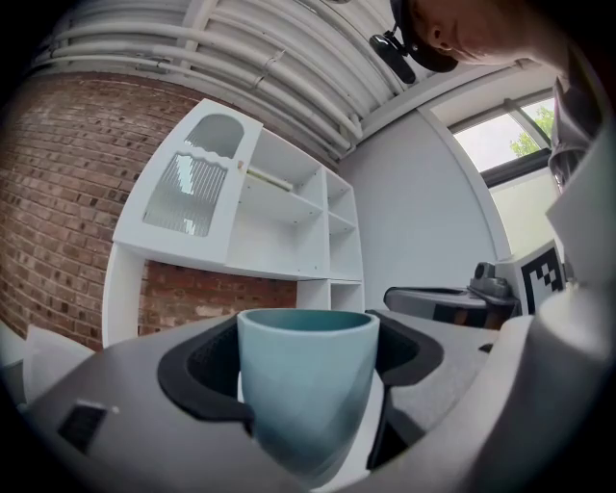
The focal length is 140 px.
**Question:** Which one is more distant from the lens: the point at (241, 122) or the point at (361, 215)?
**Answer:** the point at (361, 215)

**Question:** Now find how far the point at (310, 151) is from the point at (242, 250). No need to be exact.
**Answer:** ~1222 millimeters

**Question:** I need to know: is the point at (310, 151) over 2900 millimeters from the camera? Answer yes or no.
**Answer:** no

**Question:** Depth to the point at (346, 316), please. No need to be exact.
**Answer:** ~95 millimeters

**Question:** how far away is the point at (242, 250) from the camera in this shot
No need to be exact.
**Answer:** ~628 millimeters

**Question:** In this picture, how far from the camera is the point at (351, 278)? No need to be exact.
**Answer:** ~710 millimeters

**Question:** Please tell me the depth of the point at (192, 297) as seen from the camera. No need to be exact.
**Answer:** ~498 millimeters

